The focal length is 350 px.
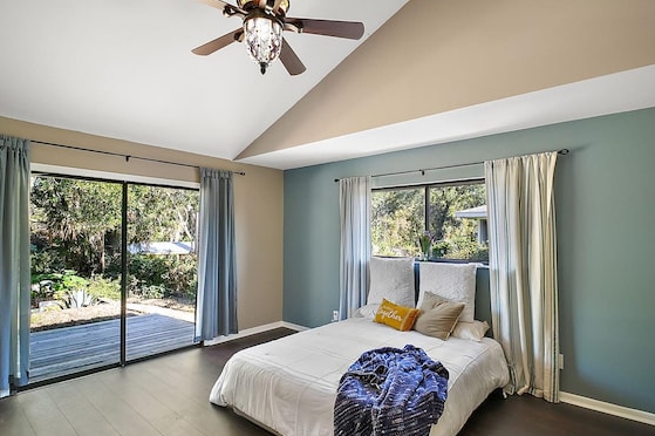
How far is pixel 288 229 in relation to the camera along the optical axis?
5.43 meters

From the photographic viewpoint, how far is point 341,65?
347 cm

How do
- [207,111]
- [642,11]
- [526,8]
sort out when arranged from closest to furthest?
[642,11]
[526,8]
[207,111]

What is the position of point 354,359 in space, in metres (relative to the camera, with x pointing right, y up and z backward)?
(0.21, -1.08, -2.64)

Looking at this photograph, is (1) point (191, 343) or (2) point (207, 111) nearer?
(2) point (207, 111)

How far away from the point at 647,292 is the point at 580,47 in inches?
76.2

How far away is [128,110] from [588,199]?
4276 mm

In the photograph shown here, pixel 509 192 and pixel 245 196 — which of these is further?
pixel 245 196

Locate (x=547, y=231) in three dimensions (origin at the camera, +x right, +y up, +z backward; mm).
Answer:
(1937, -119, -2996)

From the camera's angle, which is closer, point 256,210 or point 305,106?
point 305,106

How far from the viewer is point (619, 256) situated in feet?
9.00

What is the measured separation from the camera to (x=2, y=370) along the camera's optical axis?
9.86 feet

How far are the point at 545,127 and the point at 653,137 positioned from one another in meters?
0.76

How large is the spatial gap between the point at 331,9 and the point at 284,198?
10.1ft

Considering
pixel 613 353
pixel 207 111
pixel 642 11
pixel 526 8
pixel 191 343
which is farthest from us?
pixel 191 343

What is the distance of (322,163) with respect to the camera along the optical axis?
4948 mm

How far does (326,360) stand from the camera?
262 cm

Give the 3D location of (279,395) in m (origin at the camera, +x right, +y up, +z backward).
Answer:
(-0.33, -1.21, -2.38)

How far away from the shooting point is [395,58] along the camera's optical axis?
3008mm

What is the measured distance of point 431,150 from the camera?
153 inches

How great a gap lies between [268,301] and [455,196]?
3.10 m

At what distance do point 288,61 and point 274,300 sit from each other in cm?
391

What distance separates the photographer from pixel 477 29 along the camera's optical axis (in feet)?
8.31
